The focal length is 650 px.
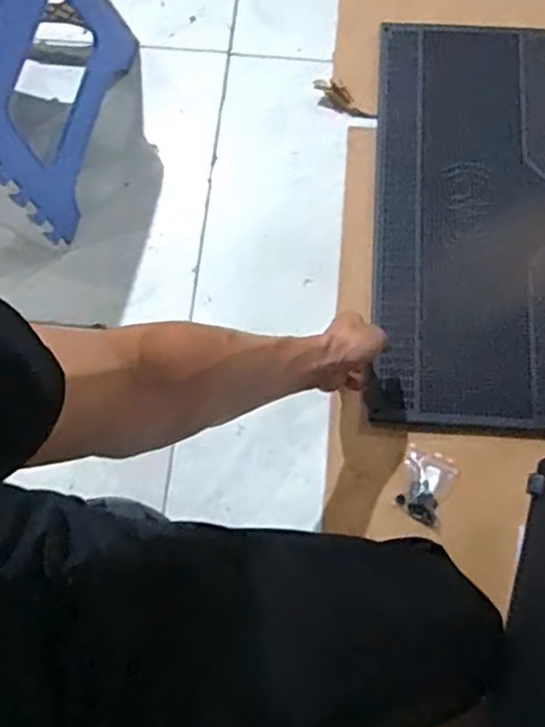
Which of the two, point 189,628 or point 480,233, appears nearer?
point 189,628

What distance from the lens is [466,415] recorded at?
734 millimetres

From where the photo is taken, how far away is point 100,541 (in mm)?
475

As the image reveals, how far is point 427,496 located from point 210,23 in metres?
0.67

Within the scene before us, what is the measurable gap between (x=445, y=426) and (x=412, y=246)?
21.8 centimetres

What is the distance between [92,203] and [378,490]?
49.6 cm

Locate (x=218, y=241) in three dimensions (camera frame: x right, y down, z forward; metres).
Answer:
(-0.068, -0.155, 0.809)

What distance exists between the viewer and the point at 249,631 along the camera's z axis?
0.52m

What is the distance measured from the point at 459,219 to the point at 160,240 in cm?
37.0

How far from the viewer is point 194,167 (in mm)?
821

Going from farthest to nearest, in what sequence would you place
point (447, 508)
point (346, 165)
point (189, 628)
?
point (346, 165) → point (447, 508) → point (189, 628)

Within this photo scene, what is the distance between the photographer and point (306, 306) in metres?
0.78

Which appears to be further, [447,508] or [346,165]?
[346,165]

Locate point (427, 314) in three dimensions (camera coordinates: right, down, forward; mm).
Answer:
(182, -58, 753)

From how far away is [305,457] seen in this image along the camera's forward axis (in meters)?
0.75

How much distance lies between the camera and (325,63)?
2.726 ft

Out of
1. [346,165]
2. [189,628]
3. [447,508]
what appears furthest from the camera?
[346,165]

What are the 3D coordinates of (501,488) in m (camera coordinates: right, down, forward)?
(0.247, 0.132, 0.708)

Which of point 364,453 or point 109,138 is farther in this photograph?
point 109,138

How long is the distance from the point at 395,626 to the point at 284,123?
1.976 ft

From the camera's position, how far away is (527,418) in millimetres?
723

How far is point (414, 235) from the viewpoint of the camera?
0.78m

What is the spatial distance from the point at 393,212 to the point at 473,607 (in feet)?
1.49
